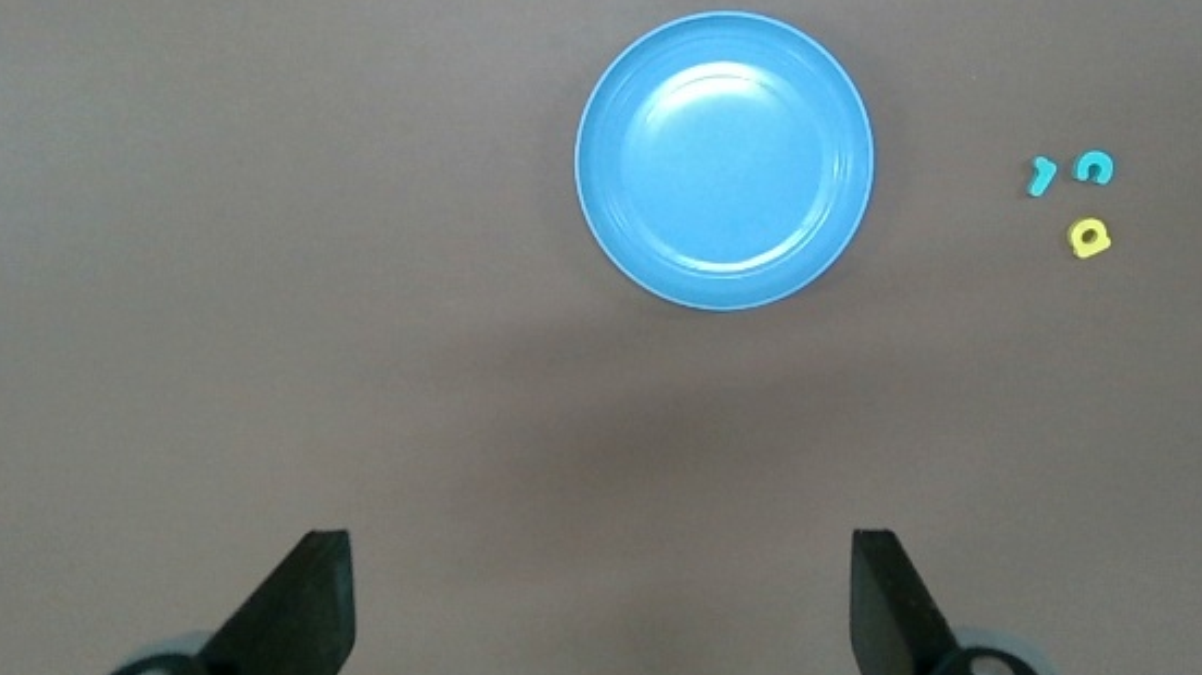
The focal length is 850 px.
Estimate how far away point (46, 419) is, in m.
0.613
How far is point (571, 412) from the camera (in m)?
0.608
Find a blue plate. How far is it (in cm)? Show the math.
Location: (726, 142)
Endpoints: (575, 162), (872, 162)
Span in the image = 872 - 575 = 297 px
Real span ≈ 19.7 cm
Depth = focal length · real span / span in the image = 850 · 19.7 / 297 = 56.4 cm
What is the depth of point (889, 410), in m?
0.605
